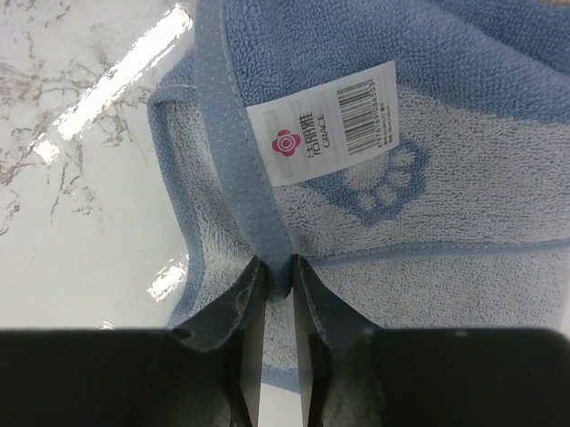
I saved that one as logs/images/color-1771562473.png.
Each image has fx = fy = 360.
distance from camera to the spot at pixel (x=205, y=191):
137 mm
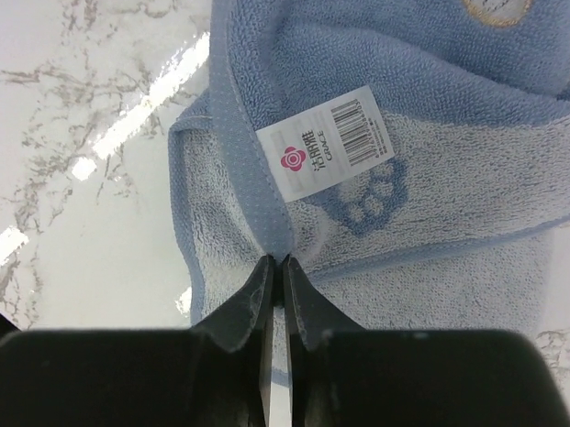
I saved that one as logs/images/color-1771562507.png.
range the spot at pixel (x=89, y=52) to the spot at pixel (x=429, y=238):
168 mm
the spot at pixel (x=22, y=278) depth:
178 mm
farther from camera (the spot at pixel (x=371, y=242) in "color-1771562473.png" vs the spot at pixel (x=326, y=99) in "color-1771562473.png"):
the spot at pixel (x=371, y=242) in "color-1771562473.png"
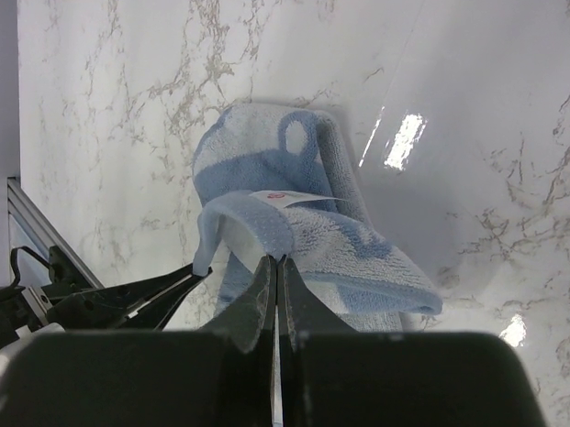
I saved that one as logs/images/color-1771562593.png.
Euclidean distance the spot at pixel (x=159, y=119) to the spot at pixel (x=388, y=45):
235 mm
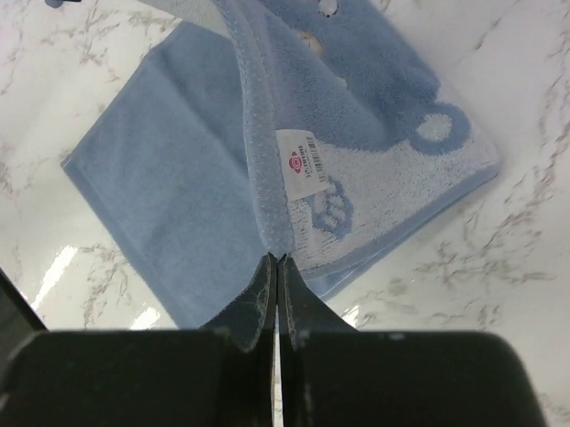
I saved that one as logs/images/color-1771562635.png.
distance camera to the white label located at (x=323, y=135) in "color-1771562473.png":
129 mm
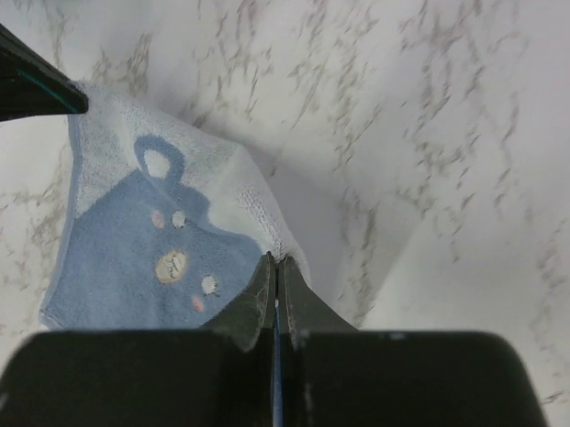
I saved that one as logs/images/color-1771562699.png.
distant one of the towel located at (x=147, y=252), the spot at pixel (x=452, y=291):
the towel located at (x=147, y=252)
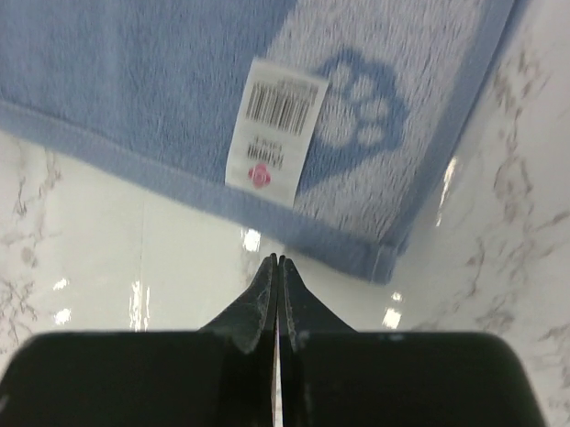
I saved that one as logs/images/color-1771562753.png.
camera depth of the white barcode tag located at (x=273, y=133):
138 mm
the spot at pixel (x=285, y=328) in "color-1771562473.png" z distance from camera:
156 mm
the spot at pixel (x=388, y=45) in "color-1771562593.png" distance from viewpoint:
208 mm
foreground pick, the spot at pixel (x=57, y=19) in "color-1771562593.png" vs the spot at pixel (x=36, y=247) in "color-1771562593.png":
the spot at pixel (x=57, y=19) in "color-1771562593.png"
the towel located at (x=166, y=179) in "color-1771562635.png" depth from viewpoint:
308 mm
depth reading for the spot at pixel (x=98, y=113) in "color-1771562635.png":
325 mm
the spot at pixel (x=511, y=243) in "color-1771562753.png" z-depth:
128 mm
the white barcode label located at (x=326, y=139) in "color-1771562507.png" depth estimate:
144 mm
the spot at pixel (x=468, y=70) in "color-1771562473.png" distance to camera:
124 mm
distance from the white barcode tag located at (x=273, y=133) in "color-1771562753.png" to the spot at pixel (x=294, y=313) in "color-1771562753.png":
75 mm
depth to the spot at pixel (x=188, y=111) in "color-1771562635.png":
299 mm
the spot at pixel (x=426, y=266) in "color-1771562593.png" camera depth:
216 mm
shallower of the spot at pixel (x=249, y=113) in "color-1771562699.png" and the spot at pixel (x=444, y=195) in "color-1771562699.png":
the spot at pixel (x=444, y=195) in "color-1771562699.png"
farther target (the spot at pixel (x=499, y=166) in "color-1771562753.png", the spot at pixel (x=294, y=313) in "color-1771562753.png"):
the spot at pixel (x=499, y=166) in "color-1771562753.png"
